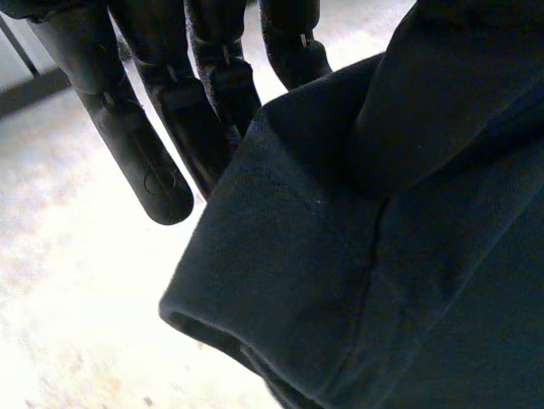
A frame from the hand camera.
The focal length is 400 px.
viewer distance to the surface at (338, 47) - 1103 millimeters.
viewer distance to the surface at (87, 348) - 611 millimeters.
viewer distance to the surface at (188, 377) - 550 millimeters.
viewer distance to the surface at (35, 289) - 713 millimeters.
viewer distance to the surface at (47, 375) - 593 millimeters.
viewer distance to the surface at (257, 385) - 523 millimeters.
